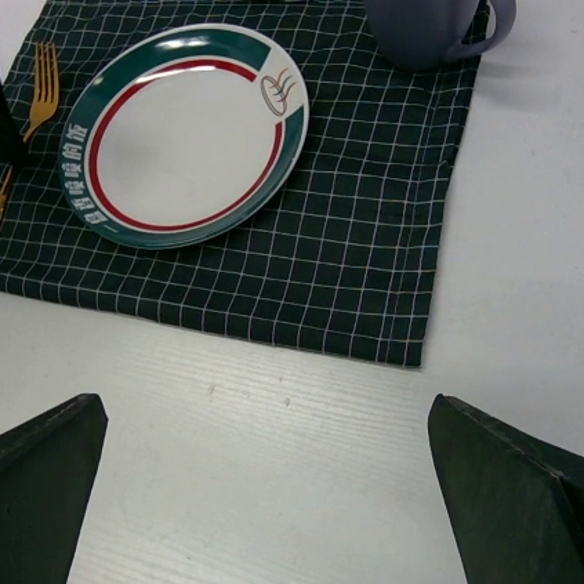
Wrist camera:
**In a top-bottom mirrored copy of this photo, which side shows the plate near (182,137), right or left?**
Left

**After mirroring the image top-to-bottom, on which side of the gripper, left or right, would the purple mug sit?**
Right

**From the camera's perspective, should a hand pushing the purple mug sideways toward the gripper start on its left or right side?**
Right

